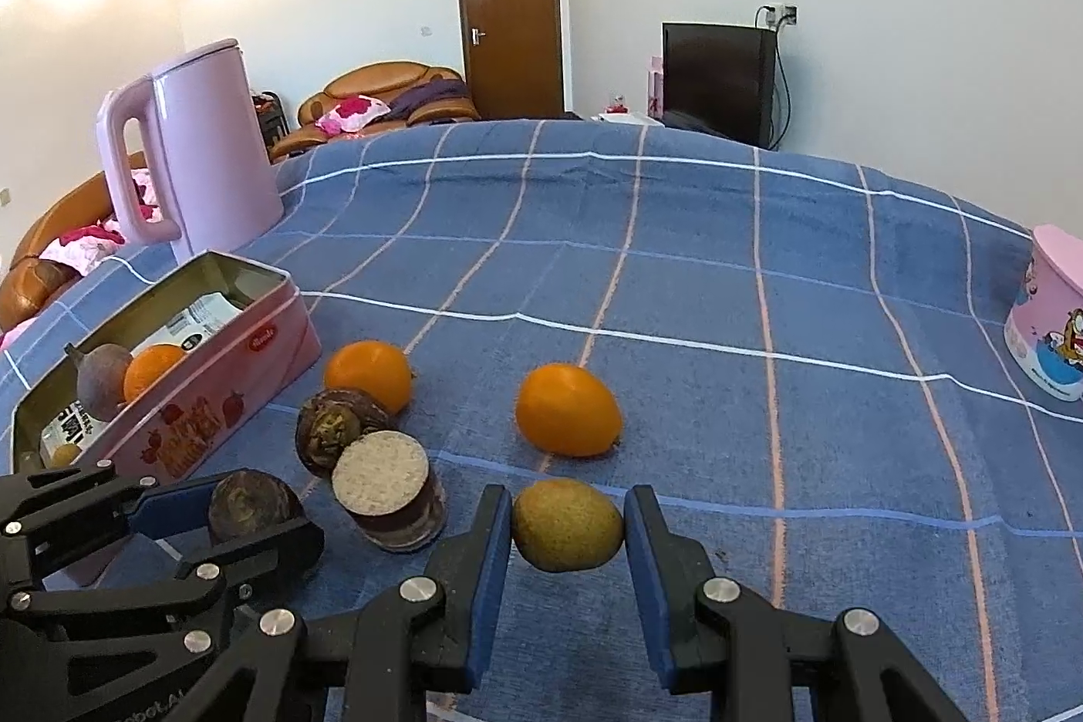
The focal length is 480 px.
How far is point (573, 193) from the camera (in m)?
0.336
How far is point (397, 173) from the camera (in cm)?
38.5
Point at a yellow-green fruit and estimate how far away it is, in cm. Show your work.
Pixel: (565, 525)
Opposite edges: (568, 479), (568, 571)
Apparent size = 571 - 479 = 92 px
True size ≈ 2.3 cm
Depth = focal length · true size / apparent size = 480 · 2.3 / 92 = 12.0 cm
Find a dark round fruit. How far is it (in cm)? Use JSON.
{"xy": [251, 501], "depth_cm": 13.2}
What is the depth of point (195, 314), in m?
0.273
